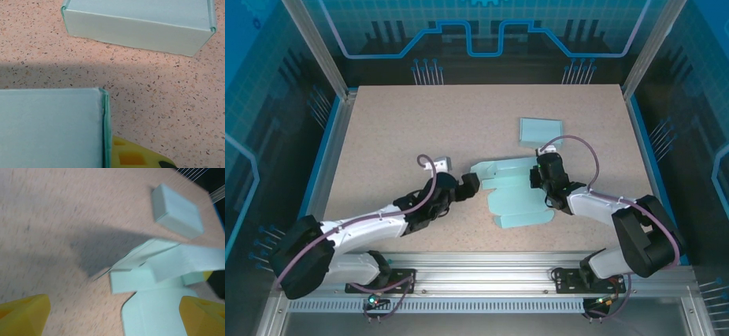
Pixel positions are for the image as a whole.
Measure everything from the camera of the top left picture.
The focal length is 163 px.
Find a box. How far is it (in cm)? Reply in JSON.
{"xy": [140, 12], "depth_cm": 15.9}
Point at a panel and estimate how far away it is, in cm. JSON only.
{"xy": [32, 132], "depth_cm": 5.1}
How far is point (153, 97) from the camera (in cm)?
16.7
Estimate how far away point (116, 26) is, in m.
0.167
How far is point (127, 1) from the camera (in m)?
0.166
